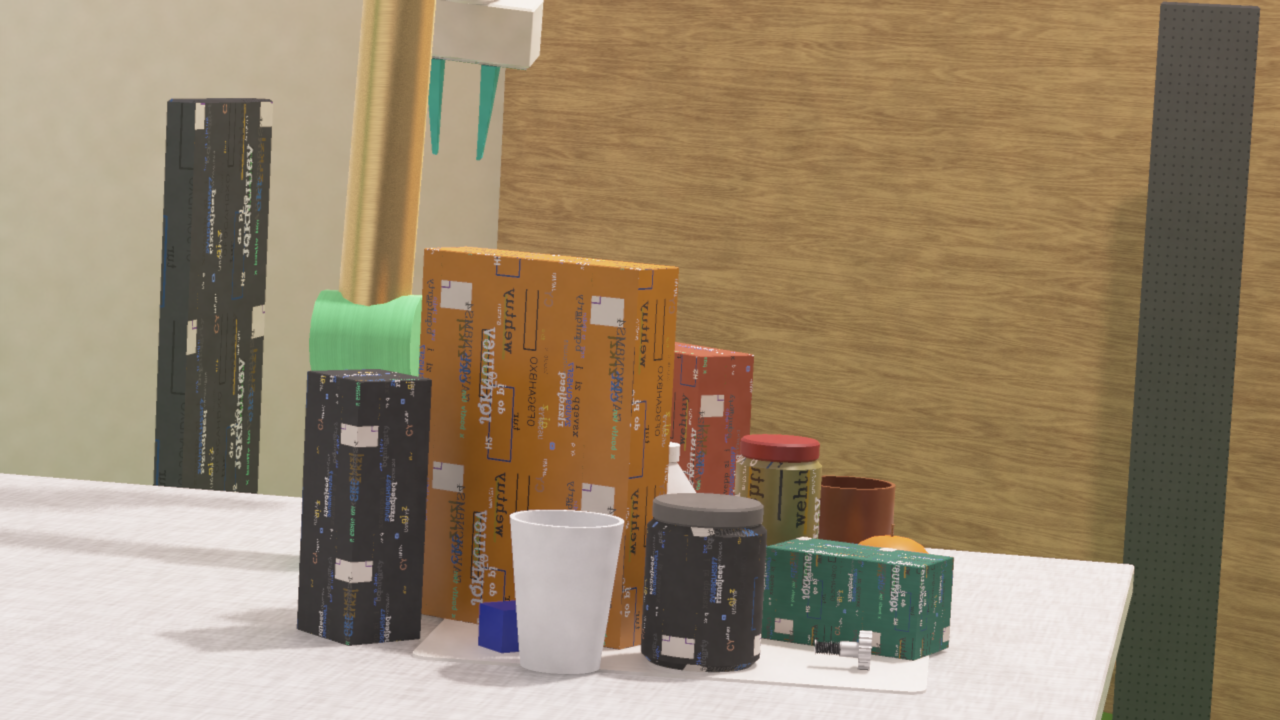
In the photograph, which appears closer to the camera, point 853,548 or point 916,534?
point 853,548

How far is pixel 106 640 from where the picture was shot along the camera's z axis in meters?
2.288

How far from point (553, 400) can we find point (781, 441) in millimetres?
215

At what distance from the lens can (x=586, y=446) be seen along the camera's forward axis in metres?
2.345

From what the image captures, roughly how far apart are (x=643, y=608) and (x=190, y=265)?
2.000m

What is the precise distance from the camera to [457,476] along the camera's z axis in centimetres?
241.5

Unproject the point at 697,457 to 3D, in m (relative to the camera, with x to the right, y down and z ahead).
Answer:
(0.049, 0.082, 2.619)

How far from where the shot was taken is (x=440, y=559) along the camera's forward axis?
2.429 meters

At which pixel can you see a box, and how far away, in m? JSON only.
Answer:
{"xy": [858, 596], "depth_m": 2.374}

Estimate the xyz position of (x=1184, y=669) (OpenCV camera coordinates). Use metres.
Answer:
(0.853, 0.485, 4.864)

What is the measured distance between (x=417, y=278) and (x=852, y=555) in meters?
4.069

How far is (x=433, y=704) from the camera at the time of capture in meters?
2.125

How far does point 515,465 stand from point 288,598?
0.245 metres

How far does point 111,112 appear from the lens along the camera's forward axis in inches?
229.83

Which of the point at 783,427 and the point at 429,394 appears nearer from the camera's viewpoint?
the point at 429,394

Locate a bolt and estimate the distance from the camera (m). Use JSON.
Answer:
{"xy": [849, 649], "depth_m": 2.306}

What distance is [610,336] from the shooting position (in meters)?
2.328

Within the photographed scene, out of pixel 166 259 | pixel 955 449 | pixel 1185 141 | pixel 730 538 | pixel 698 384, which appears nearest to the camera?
pixel 730 538

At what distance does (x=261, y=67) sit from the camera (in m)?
6.066
